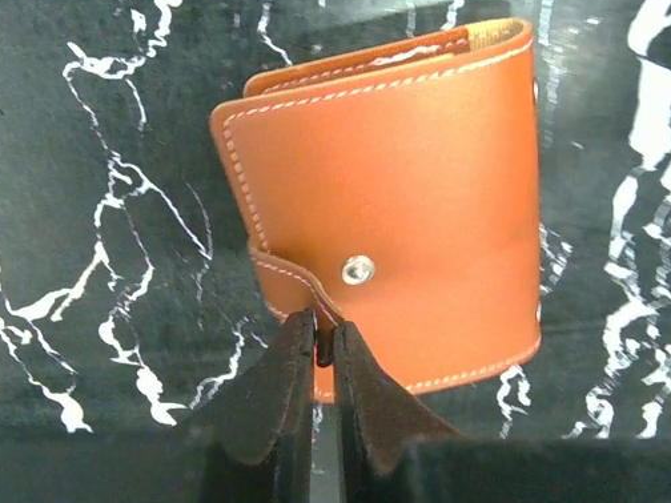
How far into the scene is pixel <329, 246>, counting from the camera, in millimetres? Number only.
149
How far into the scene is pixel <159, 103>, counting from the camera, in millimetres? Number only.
150
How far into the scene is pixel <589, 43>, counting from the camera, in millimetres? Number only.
148
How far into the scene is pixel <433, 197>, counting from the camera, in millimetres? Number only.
143
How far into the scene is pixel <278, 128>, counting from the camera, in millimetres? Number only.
133
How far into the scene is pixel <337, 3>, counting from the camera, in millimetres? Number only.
139
